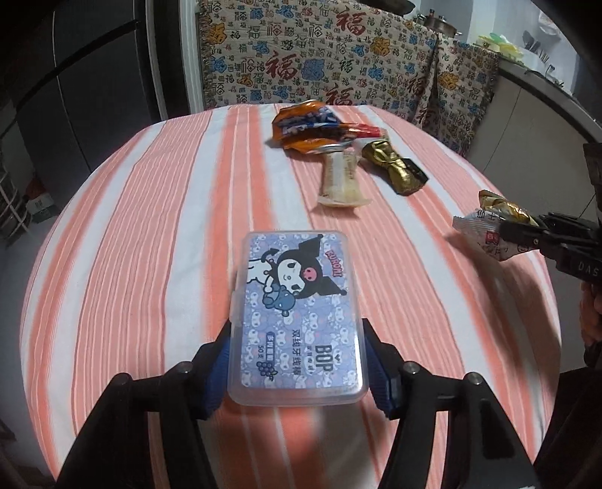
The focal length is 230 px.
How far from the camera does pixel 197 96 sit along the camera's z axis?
638 mm

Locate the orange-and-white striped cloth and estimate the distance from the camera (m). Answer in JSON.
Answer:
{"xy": [158, 233], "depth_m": 0.166}

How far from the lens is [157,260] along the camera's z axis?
151mm

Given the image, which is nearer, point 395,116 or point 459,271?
point 459,271

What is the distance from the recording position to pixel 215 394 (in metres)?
0.073

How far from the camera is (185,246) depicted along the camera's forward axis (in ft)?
0.526

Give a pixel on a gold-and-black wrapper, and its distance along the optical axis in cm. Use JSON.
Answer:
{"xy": [391, 169], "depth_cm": 22.0}

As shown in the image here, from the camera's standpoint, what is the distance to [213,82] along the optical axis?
0.630 metres

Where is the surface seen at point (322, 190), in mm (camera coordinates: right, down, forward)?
(23, -65, 208)

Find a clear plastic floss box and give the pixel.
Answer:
[297,301]

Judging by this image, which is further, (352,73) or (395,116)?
(352,73)

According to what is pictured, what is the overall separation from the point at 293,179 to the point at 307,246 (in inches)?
4.72

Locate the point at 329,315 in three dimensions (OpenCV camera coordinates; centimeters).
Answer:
(1.4, 2.4, 9.9)

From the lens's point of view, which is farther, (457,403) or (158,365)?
(158,365)

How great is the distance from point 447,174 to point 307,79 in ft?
2.422

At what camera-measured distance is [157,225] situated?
170mm

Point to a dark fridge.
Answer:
(75, 94)

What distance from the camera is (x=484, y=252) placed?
0.182 meters

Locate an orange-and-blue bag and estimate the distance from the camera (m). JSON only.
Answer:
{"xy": [305, 124], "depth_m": 0.225}

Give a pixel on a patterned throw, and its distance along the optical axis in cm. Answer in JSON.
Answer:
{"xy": [339, 68], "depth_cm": 65.1}

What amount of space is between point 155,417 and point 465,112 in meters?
1.125

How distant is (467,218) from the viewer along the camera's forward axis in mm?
166

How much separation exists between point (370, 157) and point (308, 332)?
21.3cm
